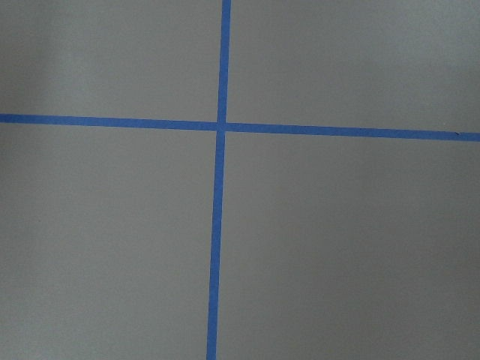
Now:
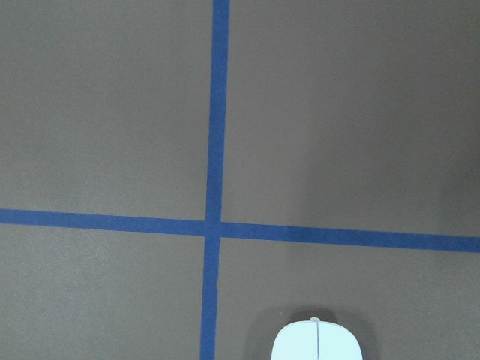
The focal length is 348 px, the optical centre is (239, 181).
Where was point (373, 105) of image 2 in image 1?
out of view
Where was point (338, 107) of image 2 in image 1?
out of view
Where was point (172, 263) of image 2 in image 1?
out of view
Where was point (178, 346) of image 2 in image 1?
out of view
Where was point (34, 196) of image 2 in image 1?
out of view
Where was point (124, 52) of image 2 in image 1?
out of view
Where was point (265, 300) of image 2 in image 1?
out of view
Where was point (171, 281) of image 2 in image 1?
out of view
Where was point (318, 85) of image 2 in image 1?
out of view
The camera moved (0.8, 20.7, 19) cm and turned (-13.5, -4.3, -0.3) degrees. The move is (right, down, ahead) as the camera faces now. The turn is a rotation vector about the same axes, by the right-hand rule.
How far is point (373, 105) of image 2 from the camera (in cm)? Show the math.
In image 1: out of view, so can't triangulate
Depth by eye ≈ 21.4 cm
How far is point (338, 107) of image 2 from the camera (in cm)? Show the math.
In image 1: out of view, so can't triangulate
Depth by eye ≈ 21.5 cm
